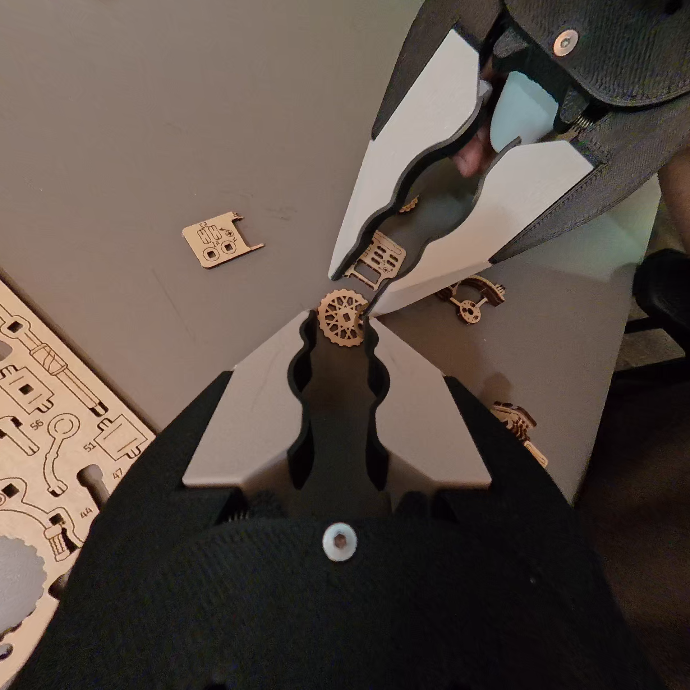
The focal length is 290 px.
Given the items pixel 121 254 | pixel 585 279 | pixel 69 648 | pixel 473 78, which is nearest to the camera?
pixel 69 648

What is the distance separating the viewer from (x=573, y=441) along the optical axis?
0.20m

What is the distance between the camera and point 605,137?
9.1 cm

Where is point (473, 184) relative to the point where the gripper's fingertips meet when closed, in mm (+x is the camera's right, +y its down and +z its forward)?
(94, -102, 58)

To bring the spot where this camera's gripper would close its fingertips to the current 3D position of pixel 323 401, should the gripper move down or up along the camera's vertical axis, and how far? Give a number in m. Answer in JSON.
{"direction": "down", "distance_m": 0.043}

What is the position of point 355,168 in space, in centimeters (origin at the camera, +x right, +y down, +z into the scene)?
(0.7, -11.0, 18.0)

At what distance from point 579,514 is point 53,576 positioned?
0.27m

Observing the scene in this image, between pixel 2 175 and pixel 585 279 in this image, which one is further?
pixel 585 279

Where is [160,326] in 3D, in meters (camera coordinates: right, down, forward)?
(-0.083, -0.008, 0.130)

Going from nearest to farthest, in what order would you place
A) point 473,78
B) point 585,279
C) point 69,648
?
point 69,648, point 473,78, point 585,279

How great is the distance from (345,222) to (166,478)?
12.2 centimetres

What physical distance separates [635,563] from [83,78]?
1.194 ft

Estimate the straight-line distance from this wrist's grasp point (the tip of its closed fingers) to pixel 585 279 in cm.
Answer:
21.5

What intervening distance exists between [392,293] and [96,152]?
5.96 inches

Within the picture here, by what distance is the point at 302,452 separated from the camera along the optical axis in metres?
0.07

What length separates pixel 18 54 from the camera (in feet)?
0.42

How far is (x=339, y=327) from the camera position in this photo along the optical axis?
15.7 centimetres

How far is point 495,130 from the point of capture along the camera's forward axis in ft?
0.40

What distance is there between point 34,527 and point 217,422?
0.09m

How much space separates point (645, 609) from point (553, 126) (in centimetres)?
21.8

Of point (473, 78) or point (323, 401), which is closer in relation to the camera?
point (473, 78)

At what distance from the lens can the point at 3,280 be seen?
4.52 inches

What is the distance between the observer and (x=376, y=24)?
20.6cm

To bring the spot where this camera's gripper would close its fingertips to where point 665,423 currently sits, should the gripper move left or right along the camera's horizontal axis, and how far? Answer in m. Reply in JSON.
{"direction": "right", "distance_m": 0.205}

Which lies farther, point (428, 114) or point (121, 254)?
point (121, 254)

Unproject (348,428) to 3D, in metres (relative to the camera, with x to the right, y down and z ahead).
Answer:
(0.002, 0.043, 0.150)

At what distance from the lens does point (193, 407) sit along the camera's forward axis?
8.2cm
